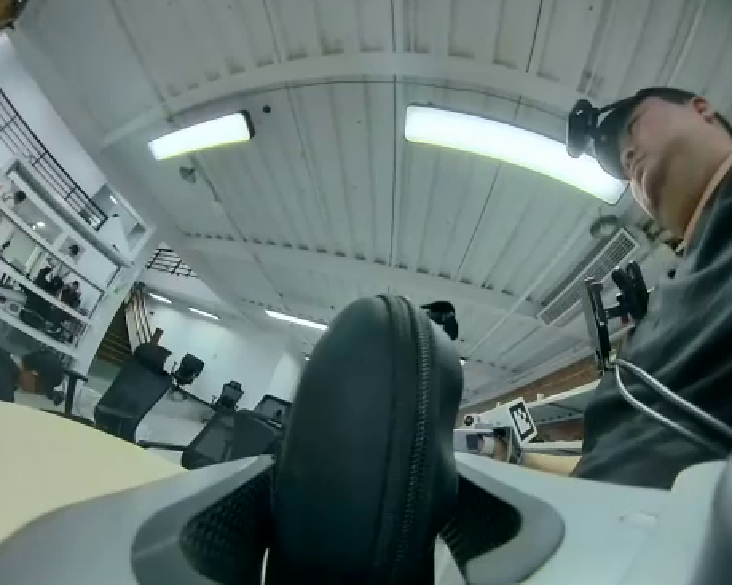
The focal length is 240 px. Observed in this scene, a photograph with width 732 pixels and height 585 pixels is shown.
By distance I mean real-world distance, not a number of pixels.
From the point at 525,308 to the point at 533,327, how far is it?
650mm

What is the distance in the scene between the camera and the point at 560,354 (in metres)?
2.850

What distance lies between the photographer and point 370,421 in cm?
7.0

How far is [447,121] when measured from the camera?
1100 mm

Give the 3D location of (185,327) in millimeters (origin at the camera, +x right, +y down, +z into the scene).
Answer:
(-4739, 764, 5359)

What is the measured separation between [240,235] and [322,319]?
225.2 cm

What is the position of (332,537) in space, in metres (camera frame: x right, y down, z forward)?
(-0.011, 0.085, 0.057)

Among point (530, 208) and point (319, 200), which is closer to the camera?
point (530, 208)

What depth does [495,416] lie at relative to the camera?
32.2cm

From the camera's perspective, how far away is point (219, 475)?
65 mm

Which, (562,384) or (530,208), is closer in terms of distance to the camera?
(530,208)

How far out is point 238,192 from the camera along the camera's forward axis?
8.013 ft

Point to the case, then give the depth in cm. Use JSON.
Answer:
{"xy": [362, 471], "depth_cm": 6.5}

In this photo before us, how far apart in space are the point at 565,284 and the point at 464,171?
1.519m

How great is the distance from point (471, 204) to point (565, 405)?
2093 millimetres

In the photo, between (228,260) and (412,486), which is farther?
(228,260)

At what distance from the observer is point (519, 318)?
2472 mm

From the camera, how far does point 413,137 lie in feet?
4.023
